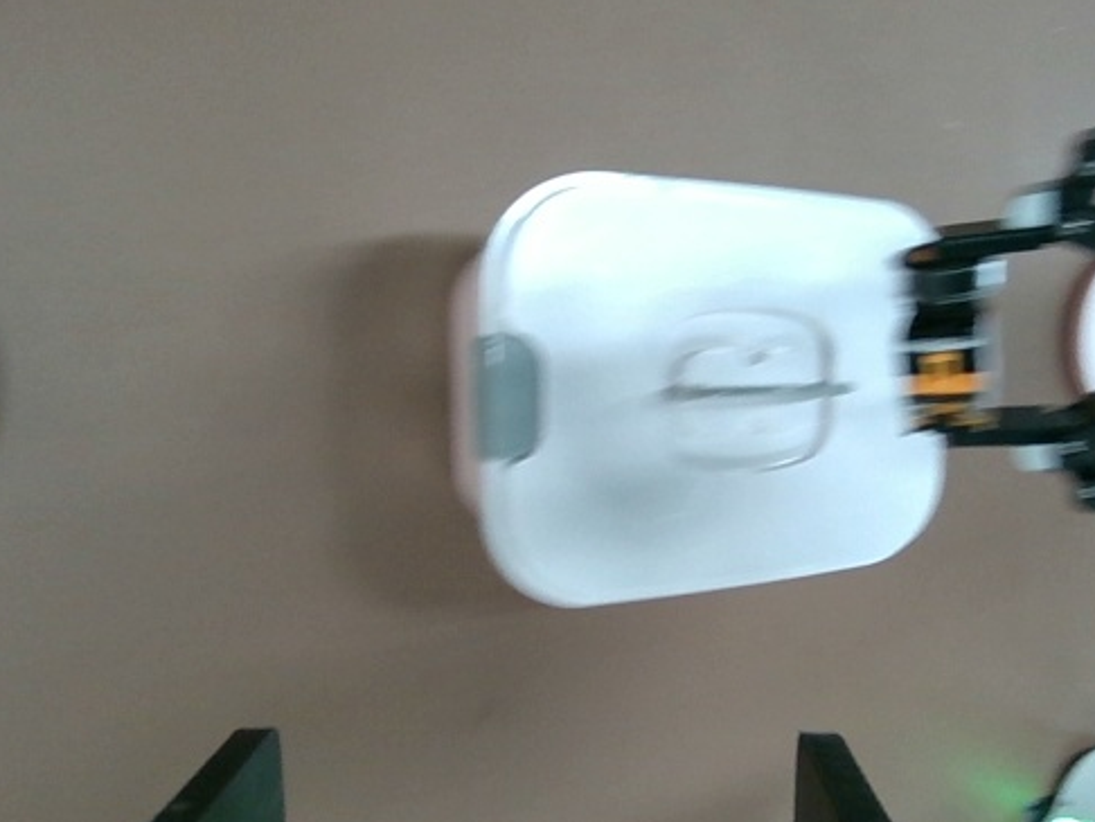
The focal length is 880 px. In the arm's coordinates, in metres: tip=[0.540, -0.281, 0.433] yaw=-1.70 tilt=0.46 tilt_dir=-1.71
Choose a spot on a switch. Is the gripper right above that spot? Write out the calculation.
Switch: at (945, 368)
Where the gripper would land: (275, 496)
Gap right in the image ≈ 0.204 m
Gap up in the image ≈ 0.075 m
Image right, in the arm's axes = (cos(yaw), sin(yaw)) = (cos(-1.70), sin(-1.70)) = (-0.129, -0.992)
Image up, in the arm's axes = (-sin(yaw), cos(yaw)) = (0.992, -0.129)
Move = gap right × image right + gap up × image up = 0.204 × (-0.129, -0.992) + 0.075 × (0.992, -0.129) = (0.048, -0.212) m
Goal = tip + move = (0.540, -0.281) + (0.048, -0.212) = (0.588, -0.493) m
Distance to move = √(0.048² + (-0.212)²) = 0.217 m
Lined up (within 0.02 m)? 0.217 ≥ 0.02, so no
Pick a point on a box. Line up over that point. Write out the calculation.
Box: at (631, 485)
Where the gripper would land: (275, 496)
Gap right in the image ≈ 0.175 m
Gap up in the image ≈ 0.012 m
Image right, in the arm's axes = (cos(yaw), sin(yaw)) = (cos(-1.70), sin(-1.70)) = (-0.129, -0.992)
Image up, in the arm's axes = (-sin(yaw), cos(yaw)) = (0.992, -0.129)
Move = gap right × image right + gap up × image up = 0.175 × (-0.129, -0.992) + 0.012 × (0.992, -0.129) = (-0.011, -0.175) m
Goal = tip + move = (0.540, -0.281) + (-0.011, -0.175) = (0.529, -0.456) m
Distance to move = √((-0.011)² + (-0.175)²) = 0.175 m
Lined up already (within 0.02 m)? 0.175 ≥ 0.02, so no
